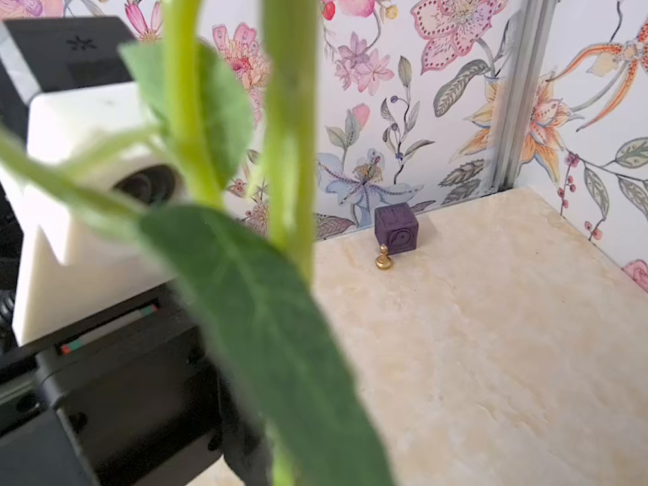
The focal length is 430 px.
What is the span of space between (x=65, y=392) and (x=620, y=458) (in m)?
0.57

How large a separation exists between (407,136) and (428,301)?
279 mm

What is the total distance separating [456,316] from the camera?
2.095 ft

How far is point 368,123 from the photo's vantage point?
0.73 metres

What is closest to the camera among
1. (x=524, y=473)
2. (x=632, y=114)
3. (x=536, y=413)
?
(x=524, y=473)

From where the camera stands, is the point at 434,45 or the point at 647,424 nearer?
the point at 647,424

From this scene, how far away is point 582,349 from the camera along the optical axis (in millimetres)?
588

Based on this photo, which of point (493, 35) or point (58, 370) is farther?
point (493, 35)

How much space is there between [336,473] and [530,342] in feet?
2.01

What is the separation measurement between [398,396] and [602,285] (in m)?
0.34

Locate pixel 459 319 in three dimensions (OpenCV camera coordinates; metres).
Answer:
(0.189, 0.100, 0.636)

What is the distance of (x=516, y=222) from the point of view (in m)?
0.76

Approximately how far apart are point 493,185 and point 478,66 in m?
0.23

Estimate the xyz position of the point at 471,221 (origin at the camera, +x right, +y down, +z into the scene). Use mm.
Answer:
(253, -37, 776)

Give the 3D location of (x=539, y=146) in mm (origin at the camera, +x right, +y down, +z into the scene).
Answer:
(367, -157, 771)

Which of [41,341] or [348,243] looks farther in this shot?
[348,243]

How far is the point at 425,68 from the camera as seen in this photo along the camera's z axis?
2.296 ft

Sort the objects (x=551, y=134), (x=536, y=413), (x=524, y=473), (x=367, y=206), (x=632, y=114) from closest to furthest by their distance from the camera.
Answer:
(x=524, y=473) → (x=536, y=413) → (x=632, y=114) → (x=551, y=134) → (x=367, y=206)

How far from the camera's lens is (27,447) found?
0.351ft

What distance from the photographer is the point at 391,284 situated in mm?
691

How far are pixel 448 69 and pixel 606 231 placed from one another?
332 millimetres

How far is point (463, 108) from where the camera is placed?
0.77m

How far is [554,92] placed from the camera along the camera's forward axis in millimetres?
708
